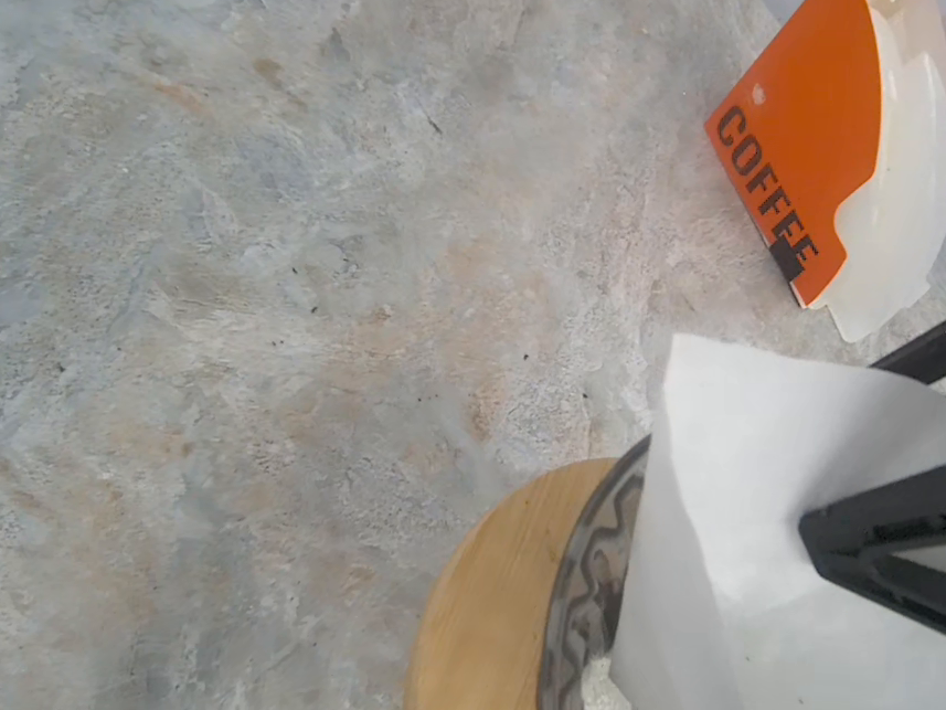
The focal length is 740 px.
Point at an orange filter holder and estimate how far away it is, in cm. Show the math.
Pixel: (803, 136)
Edge pixels: (794, 13), (933, 263)
Apparent size = sqrt((933 - 794)^2 + (263 - 13)^2) = 286 px
Real size ≈ 14.7 cm
Distance from the camera = focal length * real size / apparent size = 740 * 14.7 / 286 = 38.0 cm
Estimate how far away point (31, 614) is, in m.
0.239
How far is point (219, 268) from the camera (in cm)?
30.4
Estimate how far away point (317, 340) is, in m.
0.312
